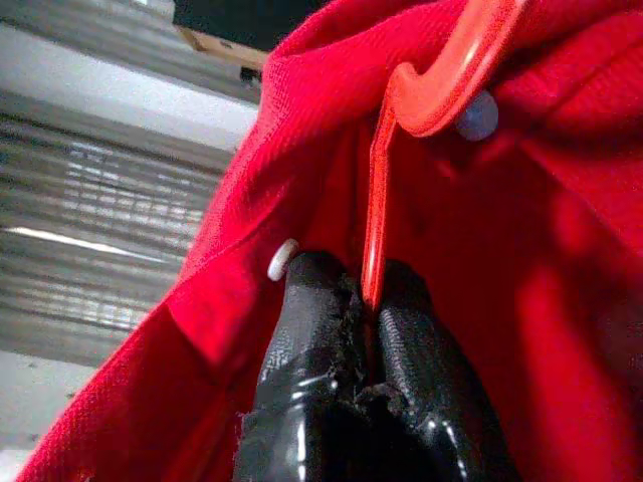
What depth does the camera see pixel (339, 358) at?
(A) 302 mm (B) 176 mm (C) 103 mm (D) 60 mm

(D) 60 mm

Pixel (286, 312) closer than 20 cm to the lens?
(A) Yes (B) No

(A) Yes

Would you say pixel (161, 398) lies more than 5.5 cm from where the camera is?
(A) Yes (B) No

(A) Yes

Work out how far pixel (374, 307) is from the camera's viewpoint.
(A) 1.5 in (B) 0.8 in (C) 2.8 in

(C) 2.8 in

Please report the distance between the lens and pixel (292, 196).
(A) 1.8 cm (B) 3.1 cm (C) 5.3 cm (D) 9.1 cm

(D) 9.1 cm

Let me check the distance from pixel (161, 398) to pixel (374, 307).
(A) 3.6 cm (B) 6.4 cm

(B) 6.4 cm

